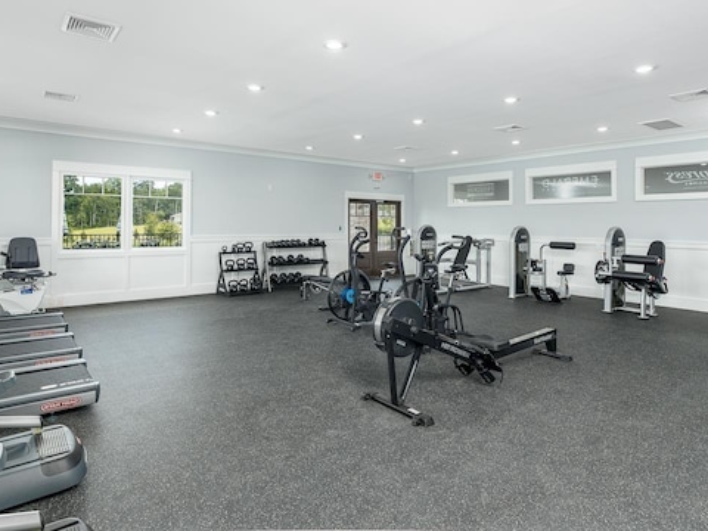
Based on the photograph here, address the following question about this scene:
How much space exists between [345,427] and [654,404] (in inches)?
90.3

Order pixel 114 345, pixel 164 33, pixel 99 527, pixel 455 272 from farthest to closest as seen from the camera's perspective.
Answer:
pixel 455 272 → pixel 114 345 → pixel 164 33 → pixel 99 527

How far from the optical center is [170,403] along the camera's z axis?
3.38 m

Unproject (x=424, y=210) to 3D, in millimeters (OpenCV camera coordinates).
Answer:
(1733, -1371, 11335)

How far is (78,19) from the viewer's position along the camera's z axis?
131 inches

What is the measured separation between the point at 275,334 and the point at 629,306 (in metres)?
5.80

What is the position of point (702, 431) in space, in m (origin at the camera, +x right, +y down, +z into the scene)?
(2.24, 1.07, 2.96)

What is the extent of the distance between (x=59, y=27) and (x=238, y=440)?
3.34m

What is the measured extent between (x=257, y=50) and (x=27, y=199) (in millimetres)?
4936

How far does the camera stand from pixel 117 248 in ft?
24.8

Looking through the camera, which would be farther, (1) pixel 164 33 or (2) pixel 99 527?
(1) pixel 164 33

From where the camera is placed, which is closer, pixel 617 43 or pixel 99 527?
pixel 99 527

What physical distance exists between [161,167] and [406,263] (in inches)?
247

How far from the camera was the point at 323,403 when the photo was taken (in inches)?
133

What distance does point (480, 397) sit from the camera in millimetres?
3520

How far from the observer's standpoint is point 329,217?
1011cm

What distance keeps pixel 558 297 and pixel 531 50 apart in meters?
4.87

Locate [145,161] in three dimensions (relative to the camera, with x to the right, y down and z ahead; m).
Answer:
(-3.56, -1.77, 7.70)

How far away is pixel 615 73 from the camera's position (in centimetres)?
443

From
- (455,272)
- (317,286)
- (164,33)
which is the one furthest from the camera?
(317,286)

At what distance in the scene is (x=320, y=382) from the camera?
12.5 feet

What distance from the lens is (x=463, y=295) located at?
27.9 feet

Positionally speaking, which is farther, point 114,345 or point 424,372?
point 114,345
